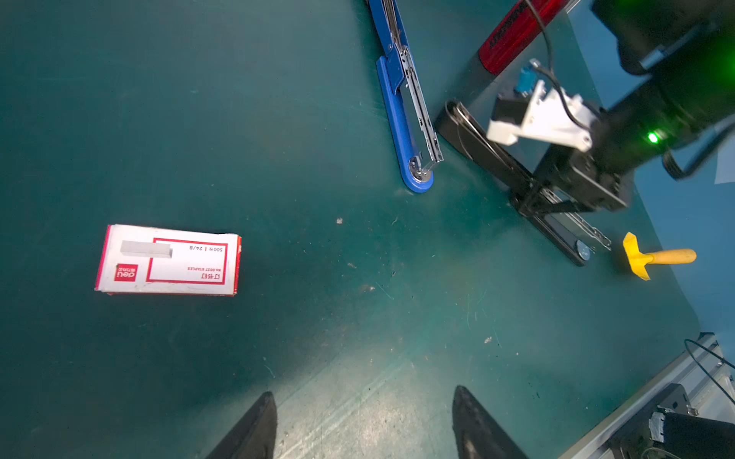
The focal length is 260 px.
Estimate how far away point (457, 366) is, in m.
0.239
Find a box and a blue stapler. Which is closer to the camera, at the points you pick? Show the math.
Box: pixel (154, 260), depth ~ 15.7 cm
Blue stapler: pixel (414, 136), depth ~ 25.1 cm
Comparison: 15.7 < 25.1
Closer to the camera: box
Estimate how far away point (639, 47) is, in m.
0.185
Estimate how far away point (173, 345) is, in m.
0.160
